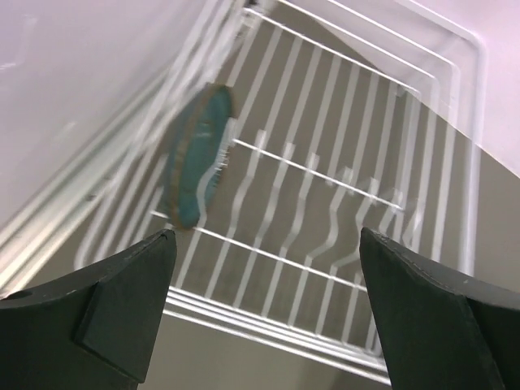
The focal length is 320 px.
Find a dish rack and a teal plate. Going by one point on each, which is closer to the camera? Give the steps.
Dish rack: pixel (325, 174), depth ≈ 39.4 cm
Teal plate: pixel (197, 158), depth ≈ 26.7 cm
Comparison: 26.7 < 39.4
Closer: teal plate
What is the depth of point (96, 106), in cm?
33.1
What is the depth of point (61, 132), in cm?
31.0
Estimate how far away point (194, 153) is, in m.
0.260
